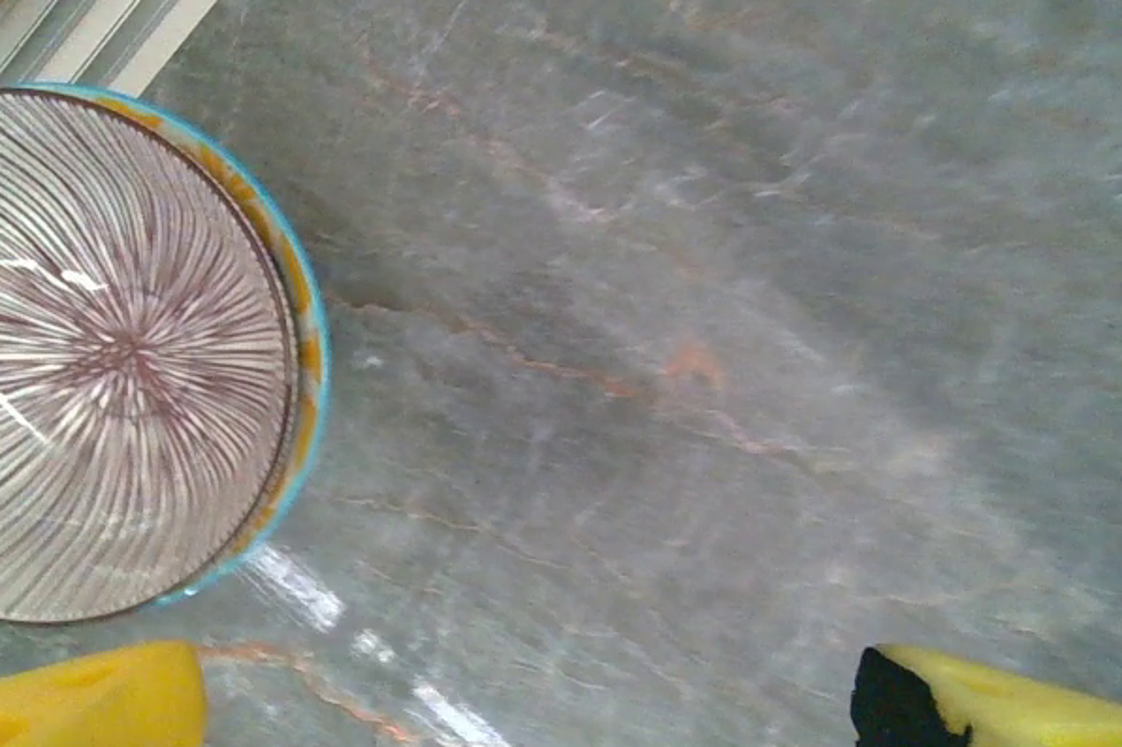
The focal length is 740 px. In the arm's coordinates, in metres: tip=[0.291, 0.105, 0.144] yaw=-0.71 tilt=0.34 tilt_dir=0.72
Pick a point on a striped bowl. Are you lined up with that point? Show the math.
Striped bowl: at (96, 354)
Going straight down, the gripper lands at: (504, 476)
Error right in the image ≈ -0.108 m
Error up in the image ≈ 0.040 m
Image right, in the arm's axes = (cos(yaw), sin(yaw)) = (cos(-0.71), sin(-0.71)) = (0.758, -0.652)
Image up, in the arm's axes = (-sin(yaw), cos(yaw)) = (0.652, 0.758)
Move = error right × image right + error up × image up = -0.108 × (0.758, -0.652) + 0.040 × (0.652, 0.758) = (-0.056, 0.101) m
Target = tip + move = (0.291, 0.105) + (-0.056, 0.101) = (0.235, 0.206) m
Length of the move = √((-0.056)² + 0.101²) = 0.115 m
Lined up (within 0.02 m)? 0.115 ≥ 0.02, so no
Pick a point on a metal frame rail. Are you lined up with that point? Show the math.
Metal frame rail: at (89, 15)
Going straight down, the gripper lands at: (504, 476)
Error right in the image ≈ -0.123 m
Error up in the image ≈ 0.143 m
Image right, in the arm's axes = (cos(yaw), sin(yaw)) = (cos(-0.71), sin(-0.71)) = (0.758, -0.652)
Image up, in the arm's axes = (-sin(yaw), cos(yaw)) = (0.652, 0.758)
Move = error right × image right + error up × image up = -0.123 × (0.758, -0.652) + 0.143 × (0.652, 0.758) = (0.000, 0.189) m
Target = tip + move = (0.291, 0.105) + (0.000, 0.189) = (0.291, 0.294) m
Length of the move = √(0.000² + 0.189²) = 0.189 m
Lined up (within 0.02 m)? 0.189 ≥ 0.02, so no
